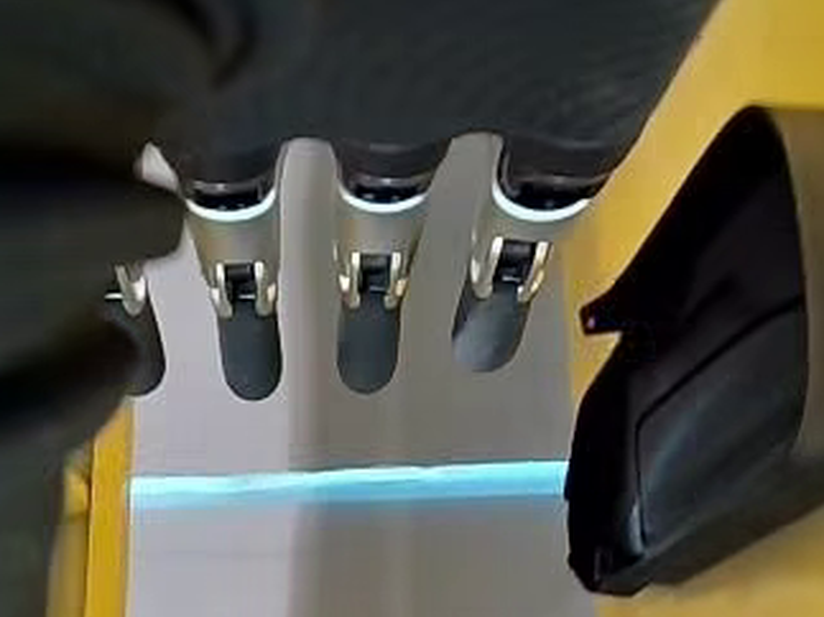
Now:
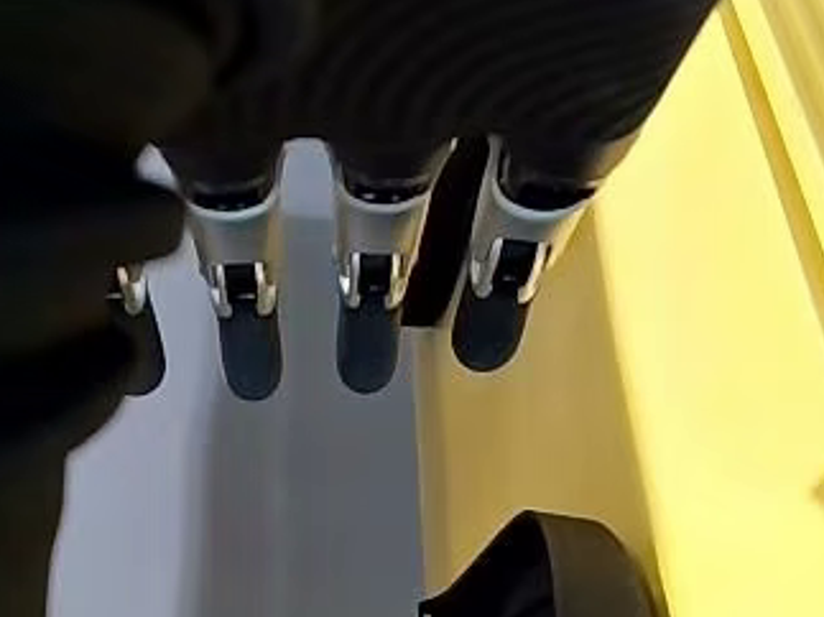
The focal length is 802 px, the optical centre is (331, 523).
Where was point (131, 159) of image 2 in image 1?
on the gripper
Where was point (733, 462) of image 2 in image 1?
out of view
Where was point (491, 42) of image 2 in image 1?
on the gripper
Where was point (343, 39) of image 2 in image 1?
on the gripper
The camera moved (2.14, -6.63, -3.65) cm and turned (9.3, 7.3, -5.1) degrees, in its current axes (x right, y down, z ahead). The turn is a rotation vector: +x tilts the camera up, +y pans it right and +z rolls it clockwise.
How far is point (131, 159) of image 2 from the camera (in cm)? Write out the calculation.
Match in image 1: it moves with the camera, so can't triangulate
Depth by eye: about 5.8 cm
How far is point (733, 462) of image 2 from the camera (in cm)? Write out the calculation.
Match in image 1: out of view, so can't triangulate
Depth by eye: about 25.7 cm
